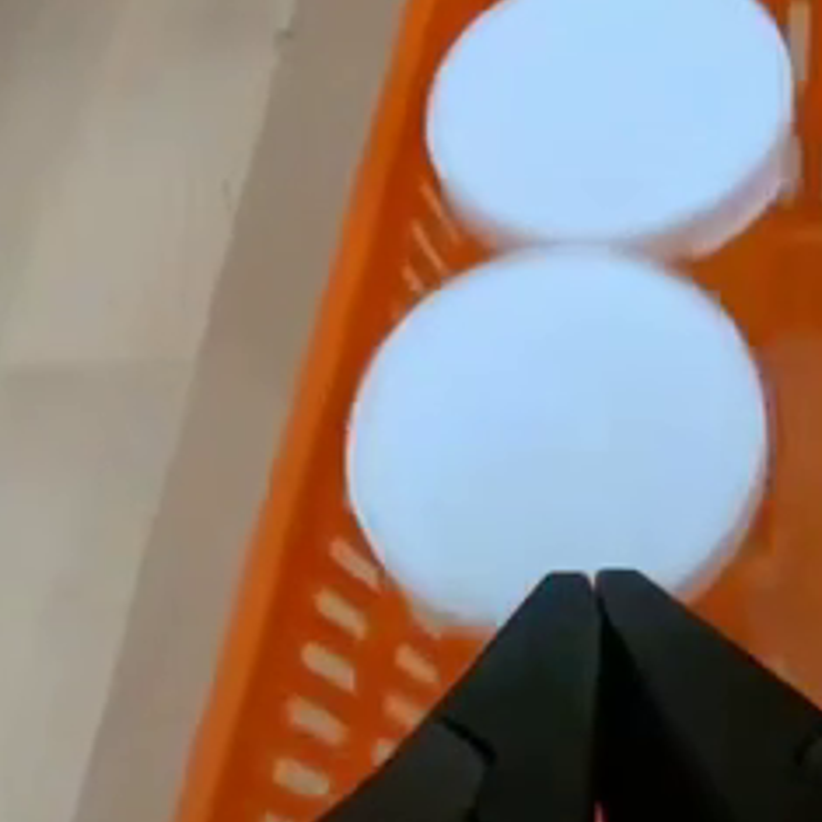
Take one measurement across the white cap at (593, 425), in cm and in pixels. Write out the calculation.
Physical span ≈ 4.5 cm
Edges: (347, 466), (761, 398)
Span in the image = √((761 - 347)² + (466 - 398)²) = 420 px
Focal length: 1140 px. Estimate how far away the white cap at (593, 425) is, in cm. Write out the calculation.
Distance = focal length × physical span / span in the image = 1140 × 4.5 / 420 = 12.2 cm
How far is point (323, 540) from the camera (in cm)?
14.5
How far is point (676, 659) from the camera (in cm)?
8.4
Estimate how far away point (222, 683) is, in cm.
13.6
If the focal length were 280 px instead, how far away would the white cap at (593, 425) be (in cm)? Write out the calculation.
Distance = focal length × physical span / span in the image = 280 × 4.5 / 420 = 3.0 cm
